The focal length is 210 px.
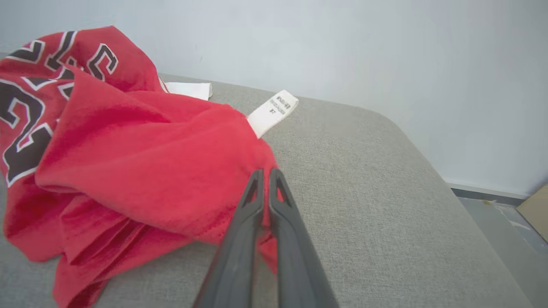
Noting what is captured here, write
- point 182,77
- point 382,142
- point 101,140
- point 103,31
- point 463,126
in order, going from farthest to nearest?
point 463,126, point 182,77, point 382,142, point 103,31, point 101,140

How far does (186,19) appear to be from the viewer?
488 millimetres

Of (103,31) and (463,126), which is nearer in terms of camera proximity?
(103,31)

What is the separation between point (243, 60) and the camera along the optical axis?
21.14 inches

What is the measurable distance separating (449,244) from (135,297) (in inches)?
10.73

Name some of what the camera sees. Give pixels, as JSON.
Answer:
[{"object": "cloth", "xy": [141, 154]}]

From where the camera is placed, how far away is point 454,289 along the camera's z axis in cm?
16.8

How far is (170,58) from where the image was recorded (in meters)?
0.540

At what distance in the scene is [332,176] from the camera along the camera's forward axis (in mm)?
246

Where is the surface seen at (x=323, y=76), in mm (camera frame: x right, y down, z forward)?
(126, -248, 550)

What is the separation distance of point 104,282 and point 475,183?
3.329 ft

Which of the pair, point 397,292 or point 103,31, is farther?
point 103,31

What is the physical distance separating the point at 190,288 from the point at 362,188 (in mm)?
196

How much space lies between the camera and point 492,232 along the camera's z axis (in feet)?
2.054

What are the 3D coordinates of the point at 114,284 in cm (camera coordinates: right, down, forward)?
(-10.7, 7.5, 13.5)

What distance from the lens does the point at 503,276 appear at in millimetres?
185

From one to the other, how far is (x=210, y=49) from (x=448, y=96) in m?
0.644

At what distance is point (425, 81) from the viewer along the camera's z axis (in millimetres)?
541
